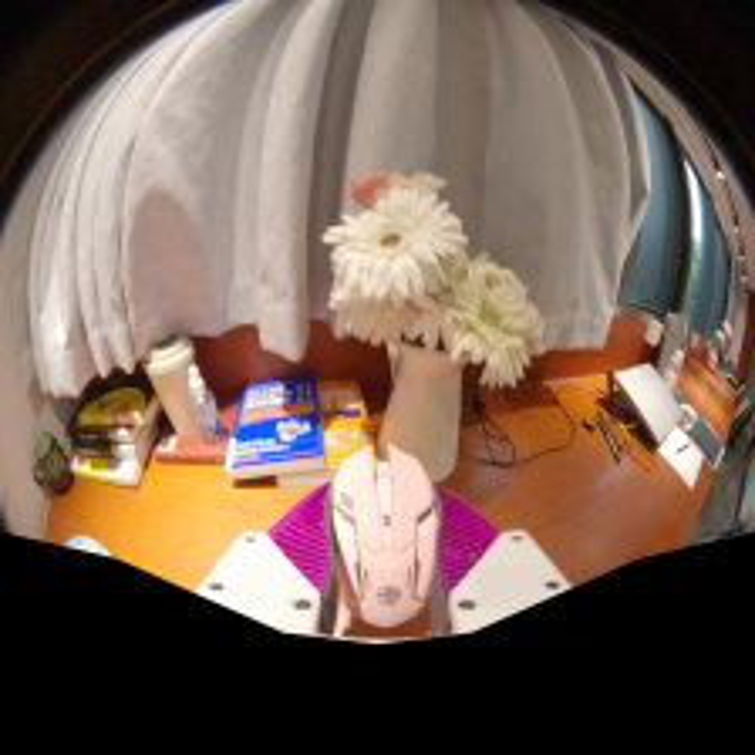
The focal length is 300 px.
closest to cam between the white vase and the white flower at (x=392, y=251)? The white flower.
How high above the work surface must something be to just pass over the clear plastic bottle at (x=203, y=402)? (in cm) It reaches 15.2 cm.
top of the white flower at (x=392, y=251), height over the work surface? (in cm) It reaches 36.4 cm.
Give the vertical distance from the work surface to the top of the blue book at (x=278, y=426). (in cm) Its top is 6.1 cm up.
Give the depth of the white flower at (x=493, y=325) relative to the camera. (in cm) 25.8 cm.
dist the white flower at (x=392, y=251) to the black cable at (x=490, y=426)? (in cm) Estimated: 41.7 cm.
